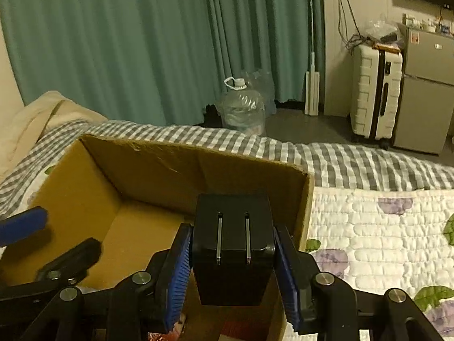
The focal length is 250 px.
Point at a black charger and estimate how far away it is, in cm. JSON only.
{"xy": [232, 250], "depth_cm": 10.0}
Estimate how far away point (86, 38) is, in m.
0.949
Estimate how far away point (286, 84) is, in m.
1.954
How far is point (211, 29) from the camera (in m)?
1.852
